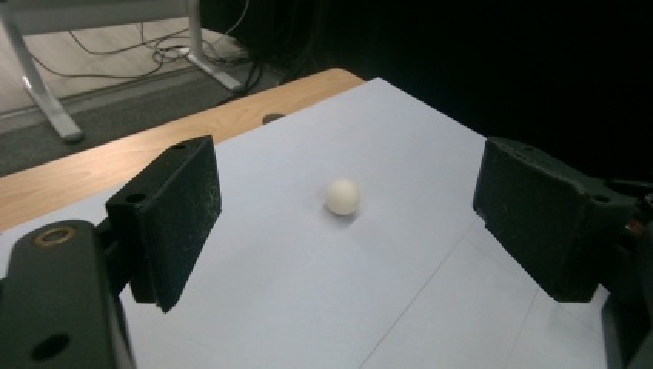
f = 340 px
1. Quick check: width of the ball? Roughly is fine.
My estimate is 4 cm.
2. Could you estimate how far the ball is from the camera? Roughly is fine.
It's 36 cm away.
